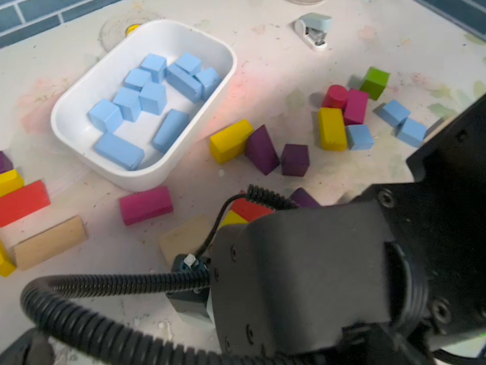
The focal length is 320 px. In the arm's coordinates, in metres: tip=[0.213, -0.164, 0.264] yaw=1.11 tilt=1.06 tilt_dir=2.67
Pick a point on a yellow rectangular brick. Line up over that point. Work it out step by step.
Yellow rectangular brick: at (7, 181)
Where the gripper would land: (197, 363)
Error right in the picture ≈ -0.231 m
Error up in the picture ≈ 0.171 m
Picture right, in the arm's axes = (cos(yaw), sin(yaw)) = (cos(1.11), sin(1.11)) = (0.445, 0.896)
Picture up, in the arm's axes = (-sin(yaw), cos(yaw)) = (-0.896, 0.445)
Move = error right * picture right + error up * picture up = -0.231 * (0.445, 0.896) + 0.171 * (-0.896, 0.445) = (-0.256, -0.131) m
Goal = tip + move = (0.213, -0.164) + (-0.256, -0.131) = (-0.043, -0.295) m
Distance to move = sqrt((-0.256)^2 + (-0.131)^2) = 0.288 m
Already lined up (within 0.02 m)? 0.288 >= 0.02, so no
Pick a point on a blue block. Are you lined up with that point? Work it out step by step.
Blue block: at (172, 124)
Where the gripper would land: (197, 363)
Error right in the picture ≈ -0.040 m
Error up in the picture ≈ 0.258 m
Picture right, in the arm's axes = (cos(yaw), sin(yaw)) = (cos(1.11), sin(1.11)) = (0.445, 0.896)
Picture up, in the arm's axes = (-sin(yaw), cos(yaw)) = (-0.896, 0.445)
Move = error right * picture right + error up * picture up = -0.040 * (0.445, 0.896) + 0.258 * (-0.896, 0.445) = (-0.249, 0.079) m
Goal = tip + move = (0.213, -0.164) + (-0.249, 0.079) = (-0.036, -0.085) m
Distance to move = sqrt((-0.249)^2 + 0.079^2) = 0.261 m
Lined up (within 0.02 m)? 0.261 >= 0.02, so no
